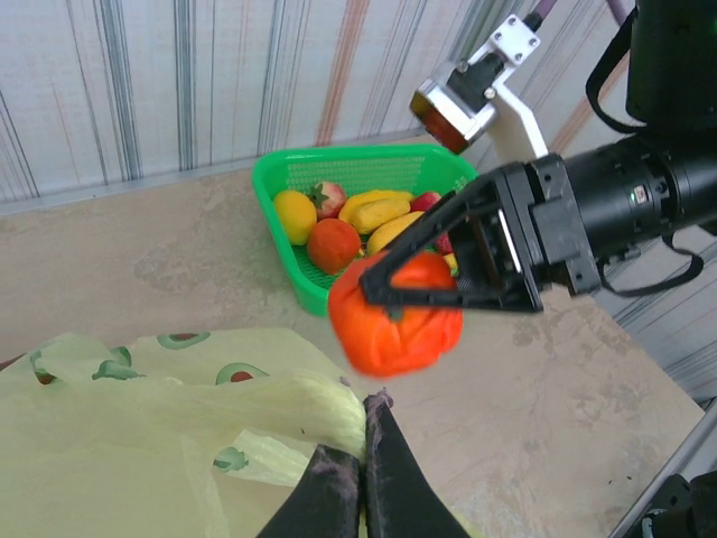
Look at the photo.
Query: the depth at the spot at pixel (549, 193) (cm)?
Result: Roughly 18.9 cm.
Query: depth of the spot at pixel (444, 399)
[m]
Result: Roughly 0.560 m.
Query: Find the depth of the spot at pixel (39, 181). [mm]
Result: Roughly 591 mm.
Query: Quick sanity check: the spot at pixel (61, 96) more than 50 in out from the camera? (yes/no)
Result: No.
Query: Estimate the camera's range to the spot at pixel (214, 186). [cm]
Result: Roughly 68.3 cm.
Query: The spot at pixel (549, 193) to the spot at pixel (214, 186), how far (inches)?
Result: Roughly 23.1 in.
